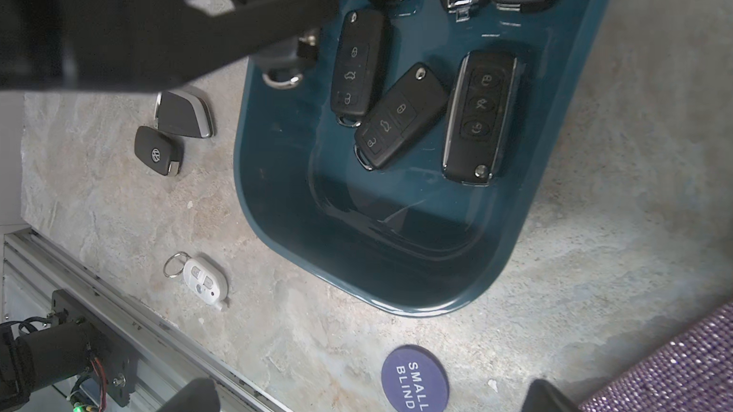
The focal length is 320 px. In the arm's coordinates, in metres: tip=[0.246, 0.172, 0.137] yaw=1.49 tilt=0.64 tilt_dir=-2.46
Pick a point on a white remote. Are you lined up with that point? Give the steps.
White remote: at (205, 279)
Spot straight below the gripper: (429, 322)
Offset right in the image ≈ -0.240 m
Offset up in the image ≈ -0.018 m, after correcting for the viewing angle (in raw pixels, the point is above the landing spot)
Image right, in the arm's axes = (cos(yaw), sin(yaw)) = (cos(1.49), sin(1.49)) = (0.081, 0.997)
Image up, in the arm's axes = (-sin(yaw), cos(yaw)) = (-0.997, 0.081)
Move = offset right × image right + offset up × image up = -0.240 × (0.081, 0.997) + (-0.018) × (-0.997, 0.081) = (-0.001, -0.241) m
New position = tip + move = (0.246, 0.172) + (-0.001, -0.241) = (0.245, -0.069) m
Distance to move = √((-0.001)² + (-0.241)²) = 0.241 m
Lined up (within 0.02 m)? 0.241 ≥ 0.02, so no
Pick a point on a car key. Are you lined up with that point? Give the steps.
Car key: at (360, 51)
Spot straight below the gripper: (429, 322)
Offset right in the image ≈ -0.061 m
Offset up in the image ≈ 0.145 m
Image right, in the arm's axes = (cos(yaw), sin(yaw)) = (cos(1.49), sin(1.49)) = (0.081, 0.997)
Image up, in the arm's axes = (-sin(yaw), cos(yaw)) = (-0.997, 0.081)
Move = offset right × image right + offset up × image up = -0.061 × (0.081, 0.997) + 0.145 × (-0.997, 0.081) = (-0.150, -0.049) m
New position = tip + move = (0.246, 0.172) + (-0.150, -0.049) = (0.096, 0.123) m
Distance to move = √((-0.150)² + (-0.049)²) = 0.158 m
Lined up (within 0.02 m)? 0.158 ≥ 0.02, so no
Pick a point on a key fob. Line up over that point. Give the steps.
Key fob: at (404, 115)
Spot straight below the gripper: (429, 322)
Offset right in the image ≈ -0.030 m
Offset up in the image ≈ 0.102 m
Image right, in the arm's axes = (cos(yaw), sin(yaw)) = (cos(1.49), sin(1.49)) = (0.081, 0.997)
Image up, in the arm's axes = (-sin(yaw), cos(yaw)) = (-0.997, 0.081)
Move = offset right × image right + offset up × image up = -0.030 × (0.081, 0.997) + 0.102 × (-0.997, 0.081) = (-0.104, -0.022) m
New position = tip + move = (0.246, 0.172) + (-0.104, -0.022) = (0.142, 0.150) m
Distance to move = √((-0.104)² + (-0.022)²) = 0.106 m
Lined up before the move (within 0.02 m)? 0.106 ≥ 0.02, so no
